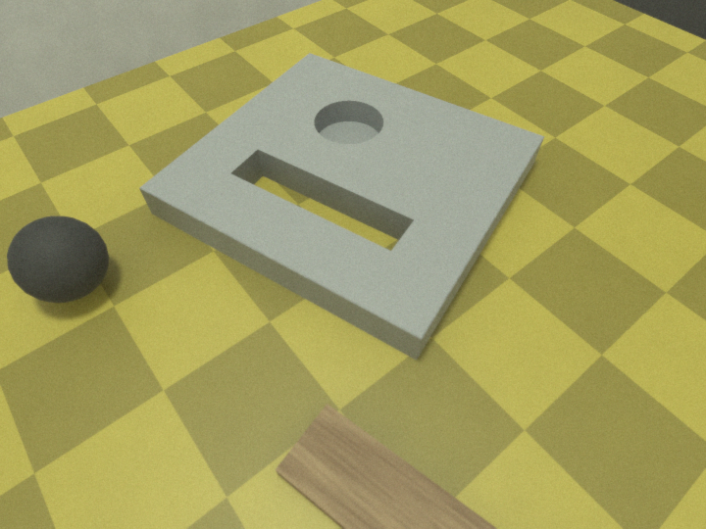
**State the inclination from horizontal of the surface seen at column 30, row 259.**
37 degrees

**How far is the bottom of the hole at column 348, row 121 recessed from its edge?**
1.6 centimetres

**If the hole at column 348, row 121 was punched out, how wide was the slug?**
4.3 centimetres

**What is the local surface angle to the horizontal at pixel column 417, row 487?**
0 degrees

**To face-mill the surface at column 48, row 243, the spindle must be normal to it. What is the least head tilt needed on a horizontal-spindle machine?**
67 degrees

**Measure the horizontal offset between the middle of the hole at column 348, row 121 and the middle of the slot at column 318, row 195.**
6.6 centimetres

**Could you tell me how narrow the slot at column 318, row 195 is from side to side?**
2.4 centimetres

